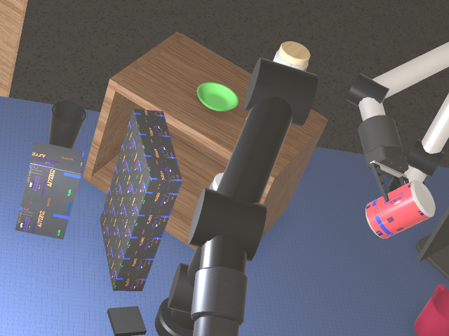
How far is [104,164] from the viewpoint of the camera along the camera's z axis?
1943mm

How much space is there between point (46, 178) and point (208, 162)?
1.486ft

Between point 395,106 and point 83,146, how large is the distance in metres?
2.032

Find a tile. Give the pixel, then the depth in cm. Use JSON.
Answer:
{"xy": [126, 321], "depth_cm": 167.9}

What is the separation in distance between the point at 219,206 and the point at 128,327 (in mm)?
484

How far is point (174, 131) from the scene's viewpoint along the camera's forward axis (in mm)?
2078

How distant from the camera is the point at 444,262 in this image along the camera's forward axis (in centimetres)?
204.8

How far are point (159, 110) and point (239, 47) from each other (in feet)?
6.747

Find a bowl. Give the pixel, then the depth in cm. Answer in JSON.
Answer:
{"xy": [217, 96], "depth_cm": 182.0}

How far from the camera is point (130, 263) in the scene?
169.3cm

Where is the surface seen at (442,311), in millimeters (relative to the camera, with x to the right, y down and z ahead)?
(426, 281, 1911)

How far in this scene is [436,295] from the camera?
6.144 feet

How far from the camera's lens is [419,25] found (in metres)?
4.340

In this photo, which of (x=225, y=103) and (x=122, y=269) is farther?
(x=225, y=103)

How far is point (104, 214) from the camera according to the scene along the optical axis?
5.991ft

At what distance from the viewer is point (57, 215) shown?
1.748 meters

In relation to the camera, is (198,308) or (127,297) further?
(127,297)

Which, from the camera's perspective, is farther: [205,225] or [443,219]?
[443,219]

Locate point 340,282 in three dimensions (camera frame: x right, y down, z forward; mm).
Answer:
(229, 226, 1924)
